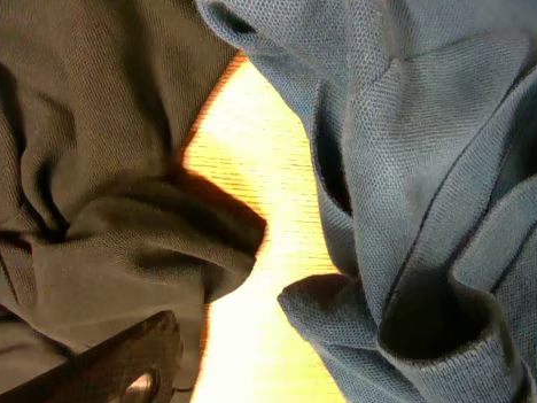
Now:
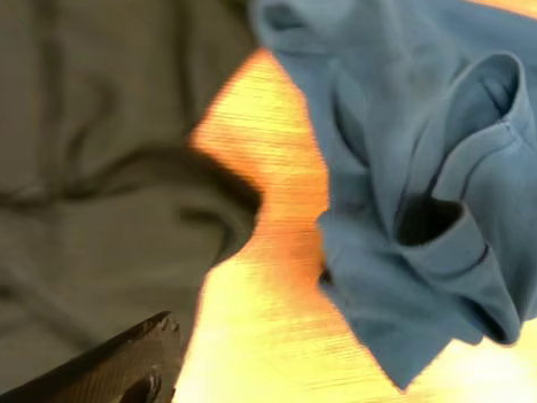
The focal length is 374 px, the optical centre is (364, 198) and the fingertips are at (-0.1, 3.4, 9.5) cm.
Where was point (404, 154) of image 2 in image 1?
[409, 208]
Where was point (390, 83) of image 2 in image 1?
[373, 112]
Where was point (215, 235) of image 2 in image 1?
[196, 280]
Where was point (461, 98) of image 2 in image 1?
[533, 110]
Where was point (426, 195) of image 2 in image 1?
[441, 273]
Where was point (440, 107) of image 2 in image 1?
[488, 130]
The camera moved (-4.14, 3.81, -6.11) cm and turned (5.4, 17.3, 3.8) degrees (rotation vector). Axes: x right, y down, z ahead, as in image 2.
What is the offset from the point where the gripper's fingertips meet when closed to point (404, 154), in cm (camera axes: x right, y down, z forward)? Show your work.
Match in image 1: (409, 208)
Lens distortion: small
Without the rotation = (409, 208) rotated by (-5.4, -17.3, -3.8) degrees = (297, 245)
Disparity in x = 297 - 404 = -107 px
Pixels from centre = 297 - 364 = -67 px
Depth = (focal length * move right - pixels from centre * move ahead) / disparity = (374 * (-4.14) - (-67) * (-6.11)) / (-107) = (-1548.36 - 409.37) / (-107) = -1957.73 / (-107) = 18.3 cm
Right of the camera = (x - centre x) * depth / focal length = (404 - 364) * 18.3 / 374 = 2.0 cm
Down from the camera = (y - centre y) * depth / focal length = (154 - 198) * 18.3 / 374 = -2.2 cm
From the fingertips = (right, down, depth) - fingertips = (2.0, -2.2, 18.3) - (-0.1, 3.4, 9.5) = (2.1, -5.6, 8.8) cm
Between the fingers? no
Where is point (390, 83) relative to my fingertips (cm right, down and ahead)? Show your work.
Match in image 1: (373, 112)
Lens distortion: small
Without the rotation = (373, 112) rotated by (-5.4, -17.3, -3.8) degrees = (253, 149)
Disparity in x = 253 - 390 = -137 px
Pixels from centre = 253 - 364 = -111 px
Depth = (focal length * move right - pixels from centre * move ahead) / disparity = (374 * (-4.14) - (-111) * (-6.11)) / (-137) = (-1548.36 - 678.21) / (-137) = -2226.57 / (-137) = 16.3 cm
Right of the camera = (x - centre x) * depth / focal length = (390 - 364) * 16.3 / 374 = 1.1 cm
Down from the camera = (y - centre y) * depth / focal length = (83 - 198) * 16.3 / 374 = -5.0 cm
From the fingertips = (right, down, depth) - fingertips = (1.1, -5.0, 16.3) - (-0.1, 3.4, 9.5) = (1.2, -8.4, 6.8) cm
Between the fingers? no
